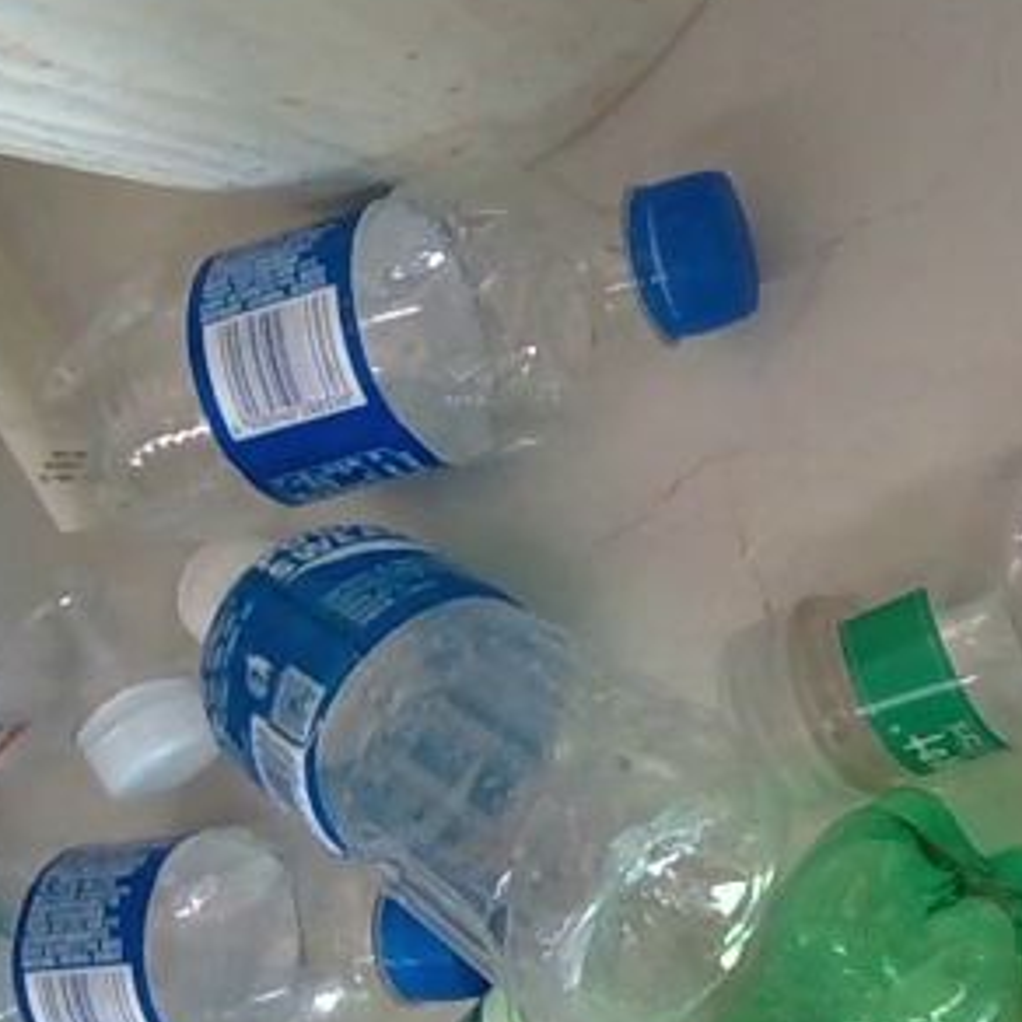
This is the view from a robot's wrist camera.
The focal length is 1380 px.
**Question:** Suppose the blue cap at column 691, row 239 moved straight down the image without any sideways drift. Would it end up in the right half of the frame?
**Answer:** yes

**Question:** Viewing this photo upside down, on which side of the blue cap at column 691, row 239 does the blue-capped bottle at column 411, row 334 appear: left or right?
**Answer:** right

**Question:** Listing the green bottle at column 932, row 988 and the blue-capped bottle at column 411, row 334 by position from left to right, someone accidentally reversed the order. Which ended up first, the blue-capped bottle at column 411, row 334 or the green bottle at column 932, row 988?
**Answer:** the green bottle

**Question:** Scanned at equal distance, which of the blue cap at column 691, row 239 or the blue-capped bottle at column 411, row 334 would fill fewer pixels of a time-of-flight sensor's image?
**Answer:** the blue cap

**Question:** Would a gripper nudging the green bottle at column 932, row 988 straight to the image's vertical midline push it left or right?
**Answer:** left

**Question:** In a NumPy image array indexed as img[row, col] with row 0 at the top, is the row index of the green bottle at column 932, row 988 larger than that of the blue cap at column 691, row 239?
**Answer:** yes

